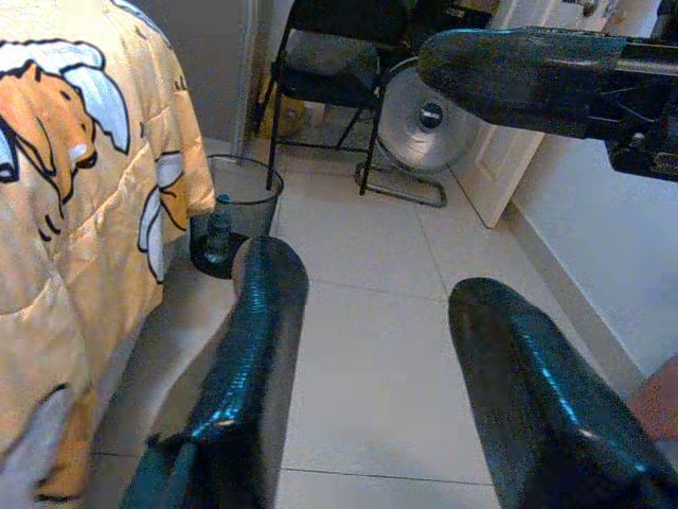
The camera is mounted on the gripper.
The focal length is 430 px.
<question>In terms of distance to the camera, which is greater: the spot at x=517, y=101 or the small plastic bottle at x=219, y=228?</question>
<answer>The small plastic bottle at x=219, y=228.</answer>
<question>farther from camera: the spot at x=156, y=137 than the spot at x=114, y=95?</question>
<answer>Yes.</answer>
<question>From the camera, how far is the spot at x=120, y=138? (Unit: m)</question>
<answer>0.585 metres.</answer>
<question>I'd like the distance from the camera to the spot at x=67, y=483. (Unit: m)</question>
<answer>0.464 metres.</answer>
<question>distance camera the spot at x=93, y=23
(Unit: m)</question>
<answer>0.635 metres.</answer>
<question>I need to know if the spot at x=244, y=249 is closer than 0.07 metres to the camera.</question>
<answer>No.</answer>
